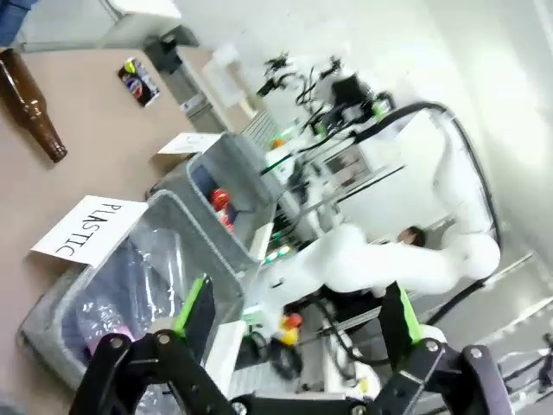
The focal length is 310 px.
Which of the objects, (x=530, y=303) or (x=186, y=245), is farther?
(x=530, y=303)

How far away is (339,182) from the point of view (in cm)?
270.6

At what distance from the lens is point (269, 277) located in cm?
79.4

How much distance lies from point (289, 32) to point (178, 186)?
9.155 feet

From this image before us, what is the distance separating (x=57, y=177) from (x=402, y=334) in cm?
43.5

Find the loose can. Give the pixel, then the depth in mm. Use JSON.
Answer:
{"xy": [139, 79], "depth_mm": 582}

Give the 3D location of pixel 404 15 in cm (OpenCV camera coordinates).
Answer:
(116.3, -198.3, 234.6)

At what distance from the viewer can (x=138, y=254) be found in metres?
0.42

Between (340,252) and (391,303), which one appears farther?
(340,252)

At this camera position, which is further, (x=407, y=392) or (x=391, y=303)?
(x=391, y=303)

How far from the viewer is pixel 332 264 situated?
691 millimetres

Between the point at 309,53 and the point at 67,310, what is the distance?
3061mm

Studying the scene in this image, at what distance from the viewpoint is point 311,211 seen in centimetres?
194.5

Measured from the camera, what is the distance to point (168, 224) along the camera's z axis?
1.441 ft

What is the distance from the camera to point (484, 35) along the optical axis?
1761 mm

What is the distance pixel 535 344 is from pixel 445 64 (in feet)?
8.99

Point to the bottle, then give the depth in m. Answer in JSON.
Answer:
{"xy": [30, 104], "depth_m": 0.297}

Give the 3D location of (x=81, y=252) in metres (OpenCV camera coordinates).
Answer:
(-0.198, 0.029, 0.263)

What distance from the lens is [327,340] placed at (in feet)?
3.52
